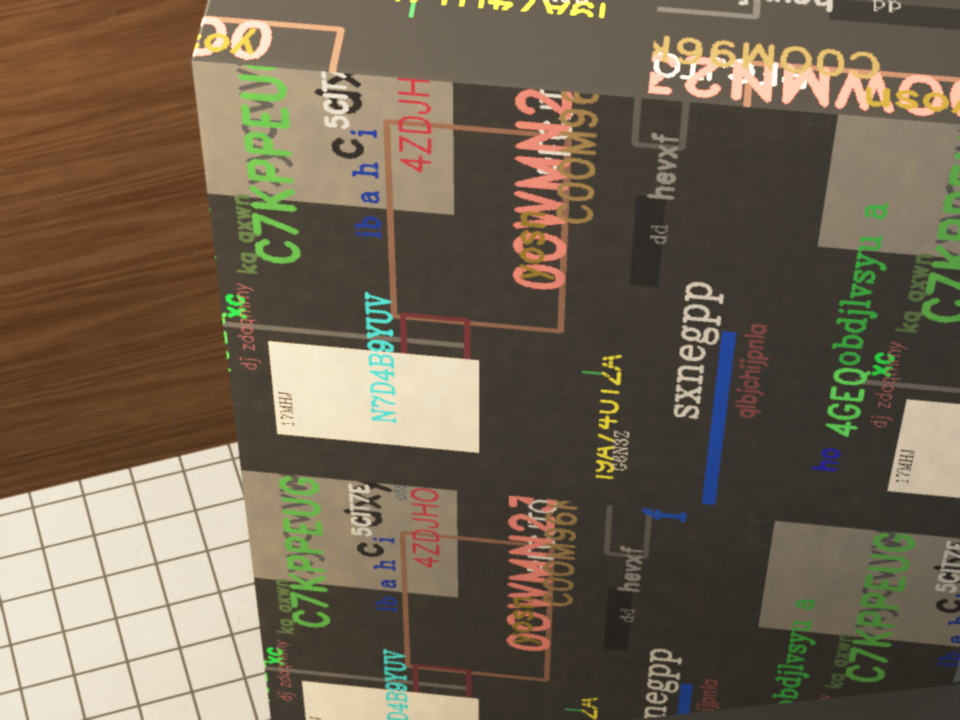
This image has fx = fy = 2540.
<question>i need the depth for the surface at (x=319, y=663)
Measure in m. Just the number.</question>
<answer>0.752</answer>
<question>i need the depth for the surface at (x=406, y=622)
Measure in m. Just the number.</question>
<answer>0.730</answer>
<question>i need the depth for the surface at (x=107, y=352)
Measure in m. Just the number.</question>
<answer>1.038</answer>
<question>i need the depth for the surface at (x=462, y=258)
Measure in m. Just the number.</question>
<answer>0.605</answer>
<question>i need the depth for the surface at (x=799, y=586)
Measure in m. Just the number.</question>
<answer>0.693</answer>
